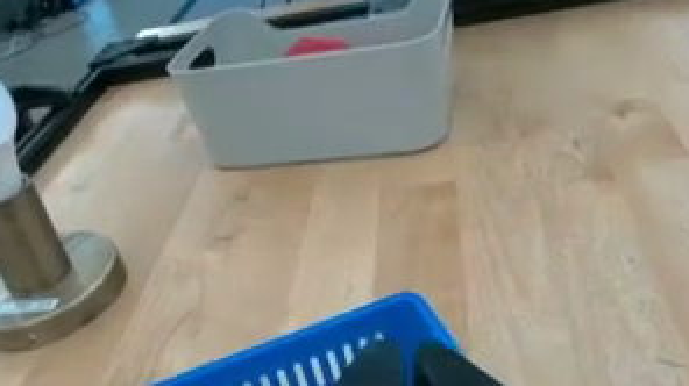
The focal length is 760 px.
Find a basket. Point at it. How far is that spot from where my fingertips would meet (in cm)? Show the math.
Where the fingertips would meet: at (402, 367), depth ≈ 11.0 cm
Basket: at (343, 103), depth ≈ 50.7 cm
Forward = object depth - fingertip depth = 50.7 - 11.0 = 39.7 cm
Right of the fingertips ≈ -0.3 cm
Down from the fingertips ≈ -10.8 cm
Distance = √(forward² + right² + down²) = √(39.7² + (-0.3)² + (-10.8)²) = 41.1 cm
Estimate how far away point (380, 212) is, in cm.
47.3
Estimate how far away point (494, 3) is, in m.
0.705
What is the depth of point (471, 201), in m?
0.461
